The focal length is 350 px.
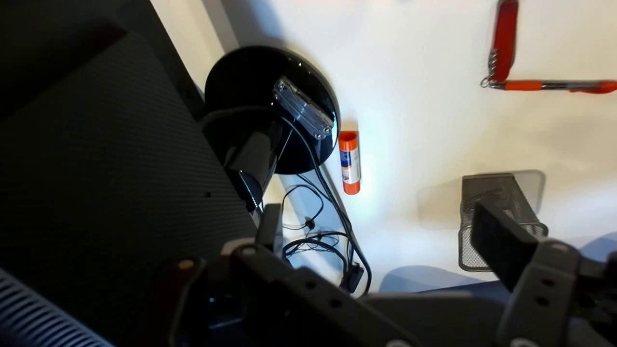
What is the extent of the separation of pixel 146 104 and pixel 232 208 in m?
0.134

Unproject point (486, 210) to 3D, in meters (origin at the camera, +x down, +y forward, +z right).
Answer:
(0.015, 0.146, 0.073)

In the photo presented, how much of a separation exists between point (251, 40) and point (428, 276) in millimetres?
541

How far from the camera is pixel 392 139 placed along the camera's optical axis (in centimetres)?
49.4

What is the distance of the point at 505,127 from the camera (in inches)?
17.67

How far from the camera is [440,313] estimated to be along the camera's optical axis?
0.293ft

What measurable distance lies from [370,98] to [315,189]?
190 millimetres

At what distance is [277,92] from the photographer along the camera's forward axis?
43.3 cm

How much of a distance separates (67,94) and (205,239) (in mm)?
153

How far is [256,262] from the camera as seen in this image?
0.110 meters

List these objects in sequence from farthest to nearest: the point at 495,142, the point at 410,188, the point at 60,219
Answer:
the point at 410,188 > the point at 495,142 > the point at 60,219

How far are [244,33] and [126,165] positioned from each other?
260 millimetres

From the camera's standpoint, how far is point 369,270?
2.307ft

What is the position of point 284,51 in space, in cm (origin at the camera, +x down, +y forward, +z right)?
(-14.9, 42.6, -3.2)

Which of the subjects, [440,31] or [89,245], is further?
[440,31]

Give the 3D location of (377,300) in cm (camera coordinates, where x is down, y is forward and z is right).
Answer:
(3.4, 9.5, 1.8)

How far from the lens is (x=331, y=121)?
1.511 ft

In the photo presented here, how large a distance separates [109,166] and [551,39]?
429 millimetres

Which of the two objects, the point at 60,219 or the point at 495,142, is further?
the point at 495,142

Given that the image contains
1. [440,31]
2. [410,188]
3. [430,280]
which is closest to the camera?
[440,31]

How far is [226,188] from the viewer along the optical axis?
345 mm

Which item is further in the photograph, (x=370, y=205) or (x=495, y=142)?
(x=370, y=205)

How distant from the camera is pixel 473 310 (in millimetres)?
90
